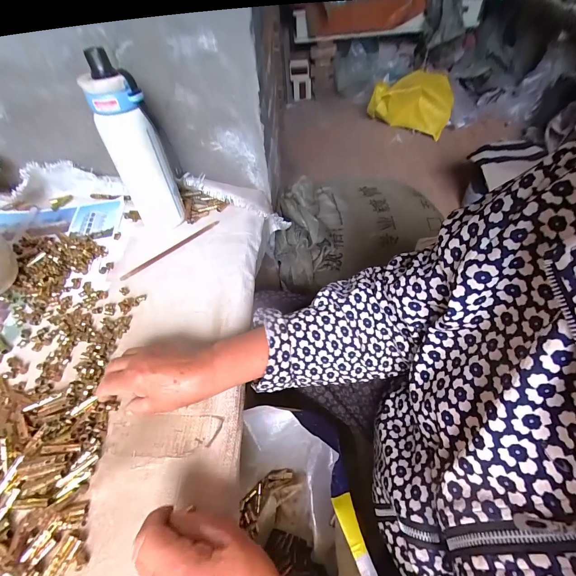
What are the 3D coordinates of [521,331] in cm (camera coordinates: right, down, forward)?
(16.9, 3.2, 22.1)

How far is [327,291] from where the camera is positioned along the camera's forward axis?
1.136ft

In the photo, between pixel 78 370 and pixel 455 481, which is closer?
pixel 455 481

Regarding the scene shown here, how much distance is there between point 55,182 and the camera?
1.891ft

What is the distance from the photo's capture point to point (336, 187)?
38.10 inches

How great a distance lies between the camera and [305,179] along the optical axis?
2.852 ft

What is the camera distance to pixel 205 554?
221 millimetres

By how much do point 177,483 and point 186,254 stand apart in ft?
1.07

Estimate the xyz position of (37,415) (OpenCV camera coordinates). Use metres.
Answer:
(-0.292, 0.148, 0.355)

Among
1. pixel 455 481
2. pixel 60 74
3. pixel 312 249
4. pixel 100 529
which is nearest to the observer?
pixel 455 481

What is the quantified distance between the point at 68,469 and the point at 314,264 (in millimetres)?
602

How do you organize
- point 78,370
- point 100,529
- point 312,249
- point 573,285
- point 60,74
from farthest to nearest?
point 312,249, point 60,74, point 78,370, point 100,529, point 573,285

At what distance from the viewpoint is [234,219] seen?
1.776ft

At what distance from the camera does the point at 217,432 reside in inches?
13.00

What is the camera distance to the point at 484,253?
0.23 metres

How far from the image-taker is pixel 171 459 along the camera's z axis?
1.047 feet

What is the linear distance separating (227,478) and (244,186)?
493 millimetres

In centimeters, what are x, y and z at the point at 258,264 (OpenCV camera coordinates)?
(-5.9, -4.7, 60.5)

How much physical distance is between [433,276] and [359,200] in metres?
0.71

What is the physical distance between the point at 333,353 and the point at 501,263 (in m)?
0.18

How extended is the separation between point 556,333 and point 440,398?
0.11m

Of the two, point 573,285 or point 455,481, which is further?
point 455,481

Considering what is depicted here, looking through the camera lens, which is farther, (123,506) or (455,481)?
(123,506)
